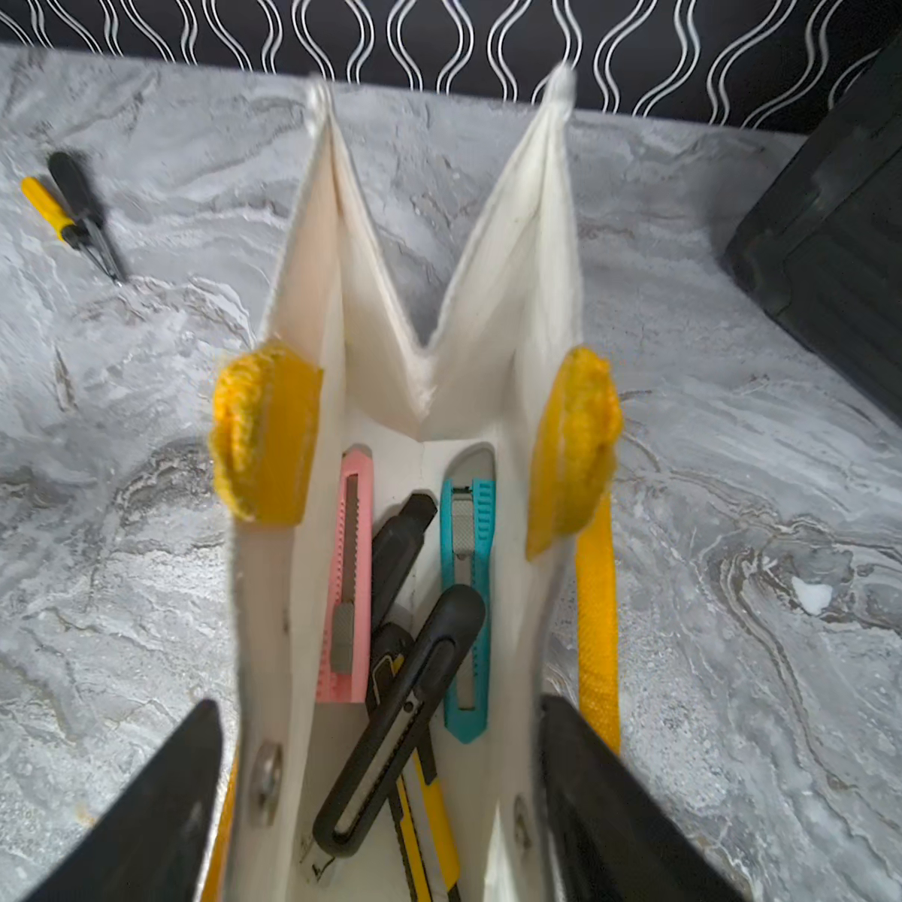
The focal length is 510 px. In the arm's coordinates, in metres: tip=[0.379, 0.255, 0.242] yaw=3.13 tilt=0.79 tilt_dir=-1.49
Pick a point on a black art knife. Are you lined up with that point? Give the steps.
Black art knife: pixel (428, 671)
Going straight down, the gripper lands at: (420, 662)
Error right in the image ≈ 0.005 m
Error up in the image ≈ -0.004 m
Image right, in the arm's axes = (cos(yaw), sin(yaw)) = (cos(3.13), sin(3.13)) = (-1.000, 0.012)
Image up, in the arm's axes = (-sin(yaw), cos(yaw)) = (-0.012, -1.000)
Move = error right × image right + error up × image up = 0.005 × (-1.000, 0.012) + (-0.004) × (-0.012, -1.000) = (-0.005, 0.004) m
New position = tip + move = (0.379, 0.255) + (-0.005, 0.004) = (0.374, 0.259) m
Distance to move = √((-0.005)² + 0.004²) = 0.006 m
Lined up (within 0.02 m)? 0.006 < 0.02, so yes
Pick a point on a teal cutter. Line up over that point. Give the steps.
Teal cutter: pixel (482, 530)
Going straight down, the gripper lands at: (420, 662)
Error right in the image ≈ 0.038 m
Error up in the image ≈ 0.069 m
Image right, in the arm's axes = (cos(yaw), sin(yaw)) = (cos(3.13), sin(3.13)) = (-1.000, 0.012)
Image up, in the arm's axes = (-sin(yaw), cos(yaw)) = (-0.012, -1.000)
Move = error right × image right + error up × image up = 0.038 × (-1.000, 0.012) + 0.069 × (-0.012, -1.000) = (-0.039, -0.069) m
New position = tip + move = (0.379, 0.255) + (-0.039, -0.069) = (0.340, 0.186) m
Distance to move = √((-0.039)² + (-0.069)²) = 0.079 m
Lined up to begin with (within 0.02 m)? 0.079 ≥ 0.02, so no
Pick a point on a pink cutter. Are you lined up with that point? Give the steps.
Pink cutter: pixel (349, 577)
Going straight down, the gripper lands at: (420, 662)
Error right in the image ≈ -0.038 m
Error up in the image ≈ 0.042 m
Image right, in the arm's axes = (cos(yaw), sin(yaw)) = (cos(3.13), sin(3.13)) = (-1.000, 0.012)
Image up, in the arm's axes = (-sin(yaw), cos(yaw)) = (-0.012, -1.000)
Move = error right × image right + error up × image up = -0.038 × (-1.000, 0.012) + 0.042 × (-0.012, -1.000) = (0.037, -0.042) m
New position = tip + move = (0.379, 0.255) + (0.037, -0.042) = (0.416, 0.213) m
Distance to move = √(0.037² + (-0.042)²) = 0.056 m
Lined up (within 0.02 m)? 0.056 ≥ 0.02, so no
